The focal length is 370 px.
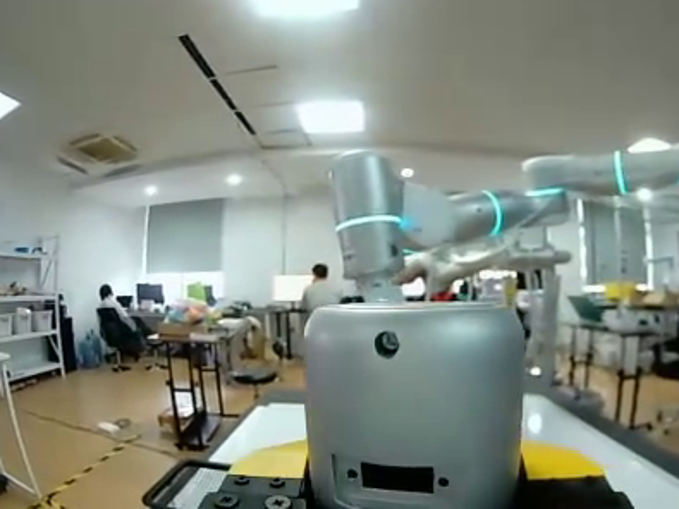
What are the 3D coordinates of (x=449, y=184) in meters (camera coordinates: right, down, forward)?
(1.554, -1.028, 5.035)

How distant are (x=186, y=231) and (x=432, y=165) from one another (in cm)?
357.9

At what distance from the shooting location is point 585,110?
266.7 centimetres

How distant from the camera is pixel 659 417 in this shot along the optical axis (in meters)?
1.653

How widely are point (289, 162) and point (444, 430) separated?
453.7 centimetres

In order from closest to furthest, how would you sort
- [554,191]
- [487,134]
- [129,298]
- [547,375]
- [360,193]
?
[360,193] → [554,191] → [547,375] → [487,134] → [129,298]

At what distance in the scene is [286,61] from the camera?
243.7 cm

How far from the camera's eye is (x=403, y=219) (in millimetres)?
548

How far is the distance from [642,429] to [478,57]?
2903 millimetres

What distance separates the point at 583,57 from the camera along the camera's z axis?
76.32 inches

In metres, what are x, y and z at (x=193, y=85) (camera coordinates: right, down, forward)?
(-1.270, -1.387, 2.621)

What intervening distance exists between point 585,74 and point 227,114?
10.307 feet

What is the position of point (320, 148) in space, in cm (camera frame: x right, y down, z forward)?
(-25.3, -121.8, 411.3)

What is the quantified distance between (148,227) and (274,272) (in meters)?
2.264

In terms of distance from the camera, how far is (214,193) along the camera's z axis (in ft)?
16.709

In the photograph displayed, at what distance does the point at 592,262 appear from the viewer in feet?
12.738

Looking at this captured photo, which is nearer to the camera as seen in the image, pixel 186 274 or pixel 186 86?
pixel 186 86

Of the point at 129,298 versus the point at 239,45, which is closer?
the point at 239,45

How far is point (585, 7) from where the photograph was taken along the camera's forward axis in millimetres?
1439

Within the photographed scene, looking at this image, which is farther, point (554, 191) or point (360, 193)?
point (554, 191)

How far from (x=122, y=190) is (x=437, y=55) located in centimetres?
456.9

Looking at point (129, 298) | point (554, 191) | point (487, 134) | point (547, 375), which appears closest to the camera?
point (554, 191)

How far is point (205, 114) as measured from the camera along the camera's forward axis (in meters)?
3.169
